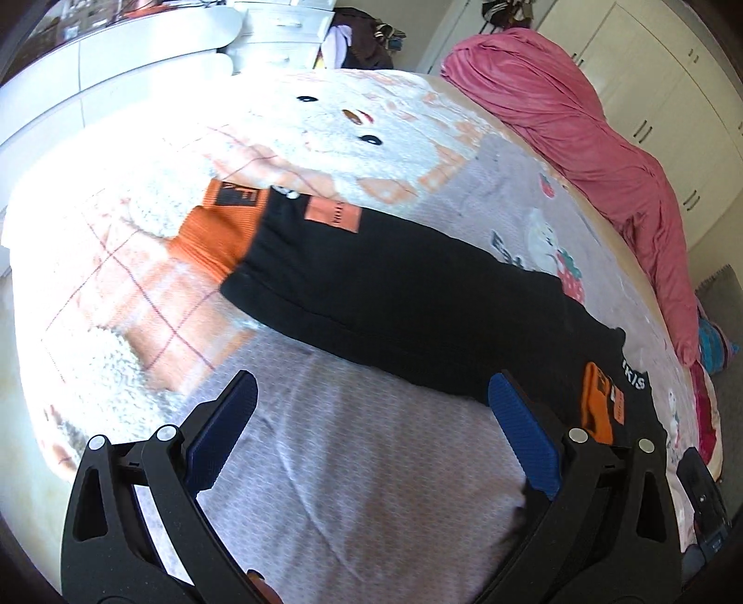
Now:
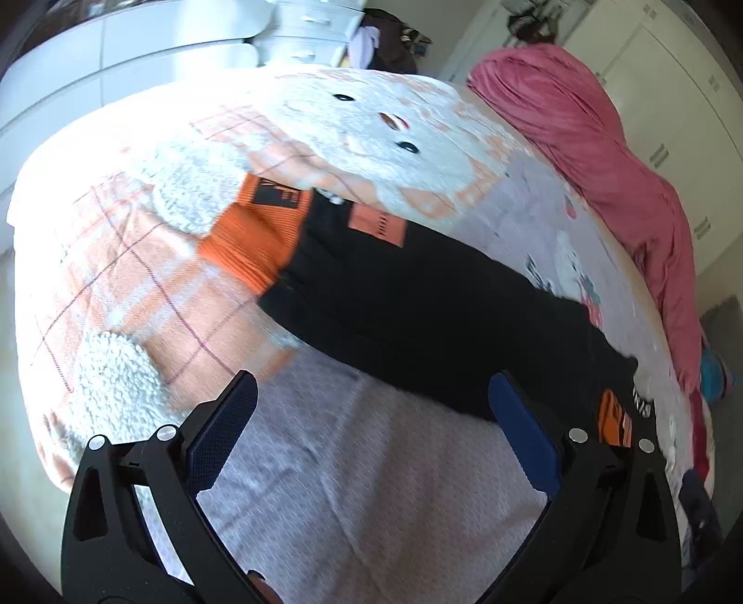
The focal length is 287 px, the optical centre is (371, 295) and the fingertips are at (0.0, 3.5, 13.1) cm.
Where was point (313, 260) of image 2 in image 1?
[269, 250]
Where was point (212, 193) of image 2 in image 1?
[182, 200]
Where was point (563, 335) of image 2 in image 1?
[534, 307]
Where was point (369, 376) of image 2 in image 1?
[323, 352]
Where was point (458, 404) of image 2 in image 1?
[416, 377]
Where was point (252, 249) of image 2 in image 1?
[213, 244]
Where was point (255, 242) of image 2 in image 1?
[215, 238]
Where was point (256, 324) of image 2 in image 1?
[220, 310]
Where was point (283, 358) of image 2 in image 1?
[243, 339]
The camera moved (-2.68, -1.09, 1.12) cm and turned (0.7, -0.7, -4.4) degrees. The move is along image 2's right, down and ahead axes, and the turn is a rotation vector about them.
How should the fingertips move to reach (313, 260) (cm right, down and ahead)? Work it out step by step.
Same point in image 1: (269, 250)
Lens distortion: too large to triangulate
Depth by eye ≈ 16.2 cm
Right of the camera = (x - centre x) · depth / focal length = (313 - 371) · 16.2 / 287 = -3.3 cm
Down from the camera = (y - centre y) · depth / focal length = (260 - 295) · 16.2 / 287 = -2.0 cm
From the fingertips = (right, down, depth) - fingertips = (-3.3, -2.0, 16.2) - (0.0, 3.5, 13.1) = (-3.3, -5.5, 3.1) cm
Would closing now pinch that exact spot? no
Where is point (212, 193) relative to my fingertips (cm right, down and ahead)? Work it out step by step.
Same point in image 1: (182, 200)
Lens distortion: too large to triangulate
Depth by eye ≈ 16.5 cm
Right of the camera ≈ -10.8 cm
Down from the camera ≈ -6.9 cm
From the fingertips = (right, down, depth) - fingertips = (-10.8, -6.9, 16.5) - (0.0, 3.5, 13.1) = (-10.8, -10.4, 3.4) cm
Would closing now pinch that exact spot? no
